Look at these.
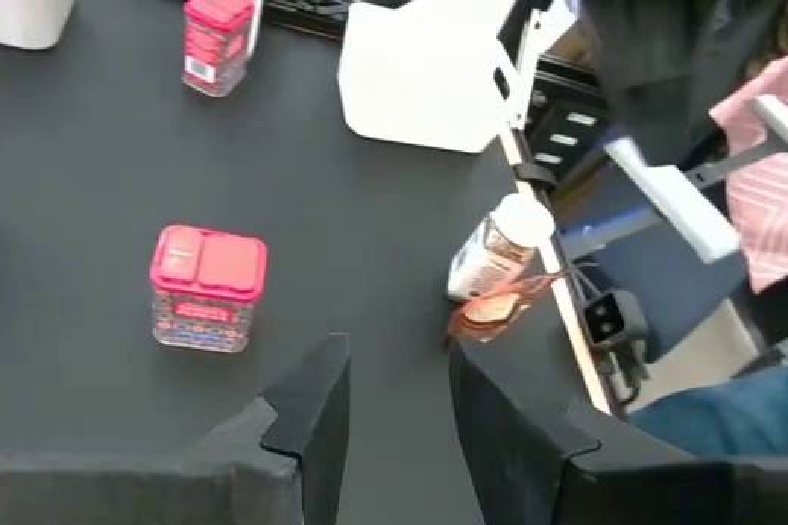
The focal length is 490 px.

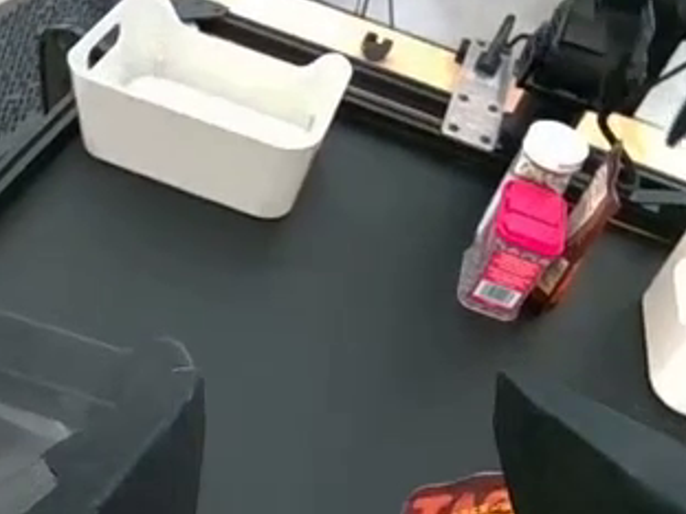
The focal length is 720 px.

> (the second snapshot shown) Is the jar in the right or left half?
Right.
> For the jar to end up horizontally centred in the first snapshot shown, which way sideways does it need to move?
Right.
